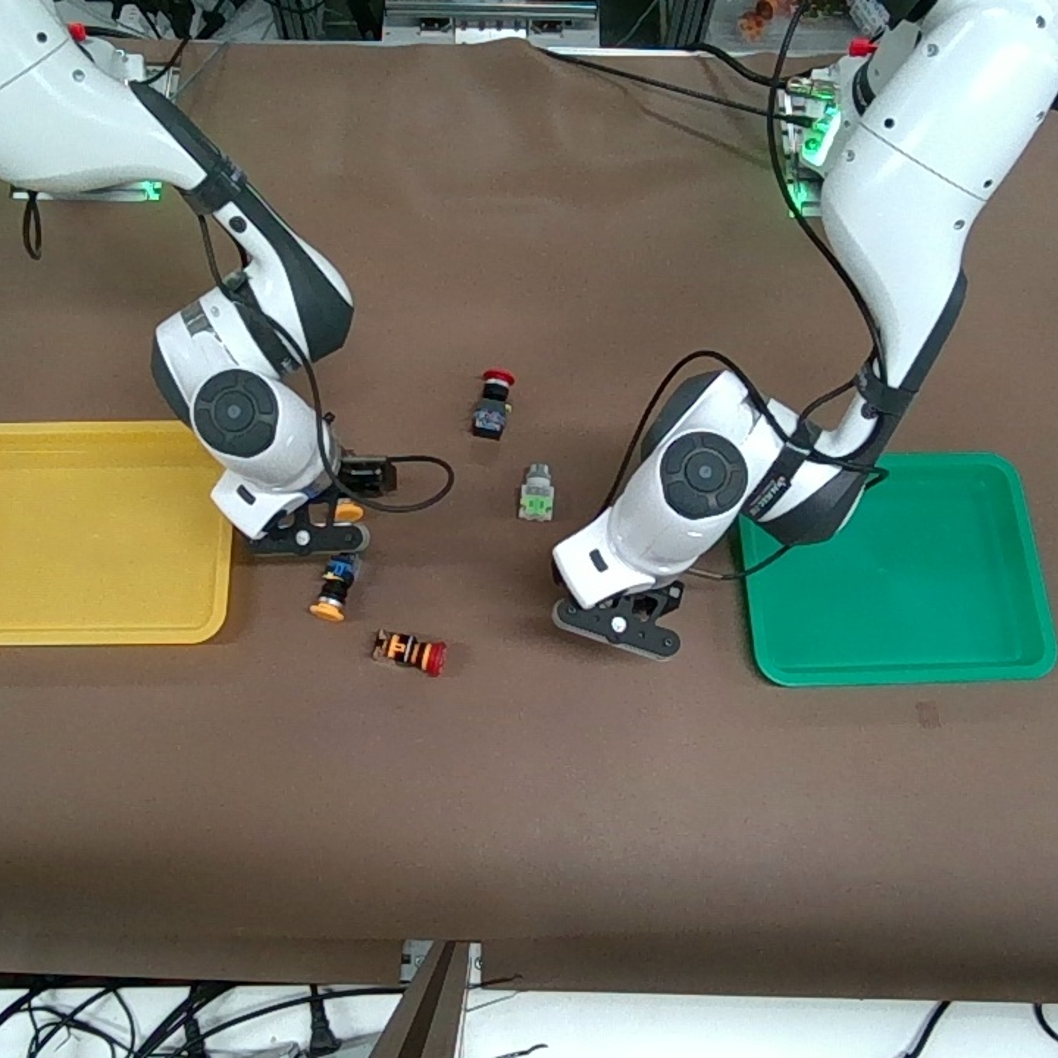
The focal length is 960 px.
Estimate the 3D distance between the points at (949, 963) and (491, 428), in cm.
73.9
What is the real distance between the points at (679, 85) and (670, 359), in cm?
41.2
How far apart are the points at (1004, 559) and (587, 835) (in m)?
0.571
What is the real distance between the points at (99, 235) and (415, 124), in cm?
43.8
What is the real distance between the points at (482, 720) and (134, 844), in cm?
38.5
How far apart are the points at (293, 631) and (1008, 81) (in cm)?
81.3
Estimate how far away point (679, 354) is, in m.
1.184
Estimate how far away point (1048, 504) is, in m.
1.118
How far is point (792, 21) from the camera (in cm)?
221.0
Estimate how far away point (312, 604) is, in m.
1.070
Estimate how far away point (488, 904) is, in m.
0.978
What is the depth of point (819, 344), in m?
1.177
